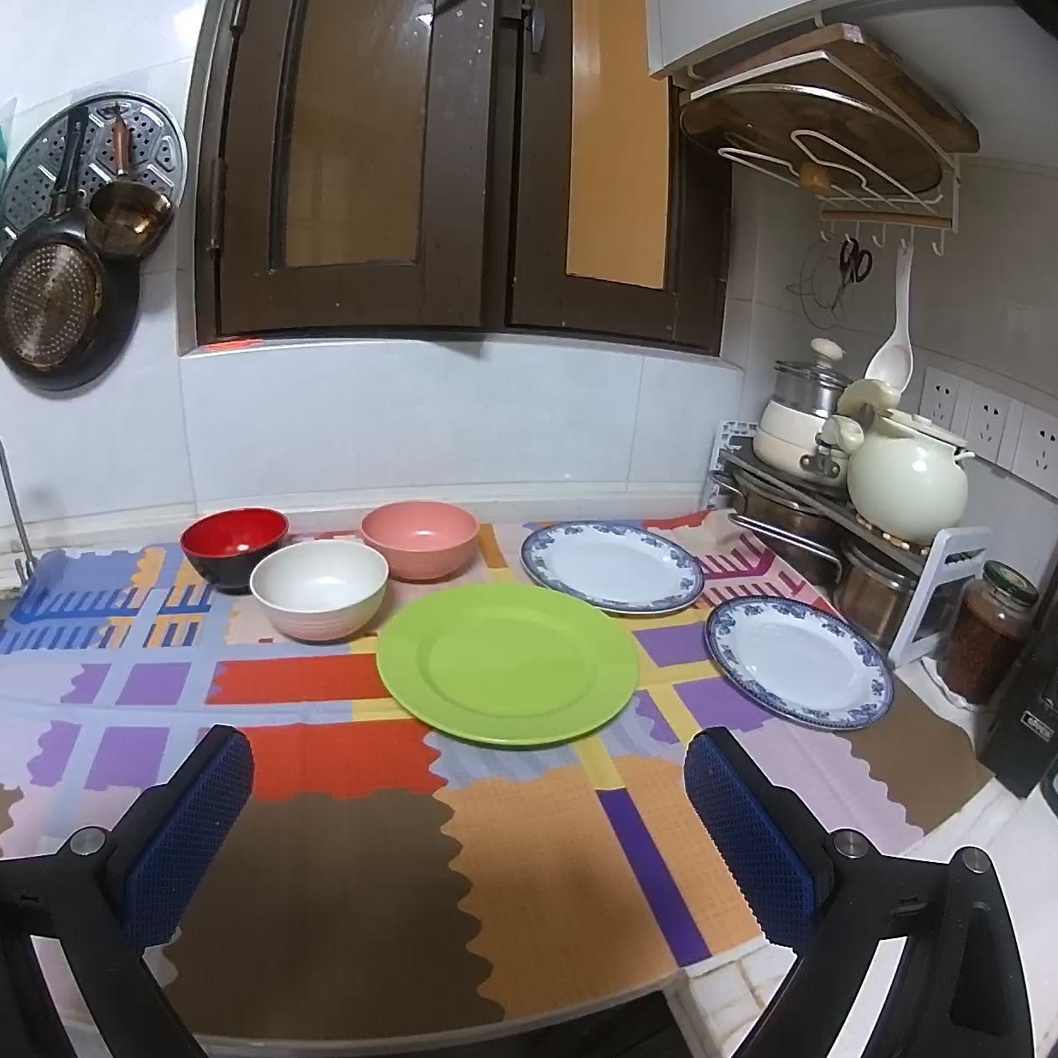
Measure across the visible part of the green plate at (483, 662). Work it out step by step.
Actual span ≈ 21.7 cm
Opposite edges: (377, 665), (638, 665)
Apparent span = 638 - 377 = 261 px
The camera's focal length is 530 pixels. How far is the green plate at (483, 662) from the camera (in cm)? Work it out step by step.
Depth = focal length × actual span / apparent span = 530 × 21.7 / 261 = 44.1 cm
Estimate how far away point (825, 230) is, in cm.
49.3
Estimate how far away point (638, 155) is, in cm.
55.3
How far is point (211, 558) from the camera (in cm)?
46.6
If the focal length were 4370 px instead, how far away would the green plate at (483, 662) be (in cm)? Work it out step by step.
Depth = focal length × actual span / apparent span = 4370 × 21.7 / 261 = 363.3 cm
